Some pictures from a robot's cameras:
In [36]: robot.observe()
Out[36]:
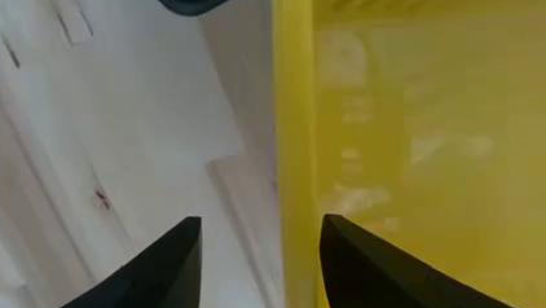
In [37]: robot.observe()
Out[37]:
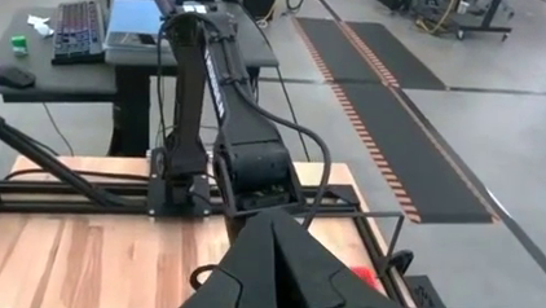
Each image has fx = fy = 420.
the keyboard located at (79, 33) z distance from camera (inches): 50
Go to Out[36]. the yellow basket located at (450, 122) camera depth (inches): 6
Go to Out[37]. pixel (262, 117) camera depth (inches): 18
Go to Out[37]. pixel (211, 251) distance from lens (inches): 31
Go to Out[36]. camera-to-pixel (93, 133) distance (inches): 7
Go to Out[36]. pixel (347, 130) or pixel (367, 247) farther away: pixel (347, 130)
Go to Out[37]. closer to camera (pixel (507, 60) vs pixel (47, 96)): pixel (47, 96)
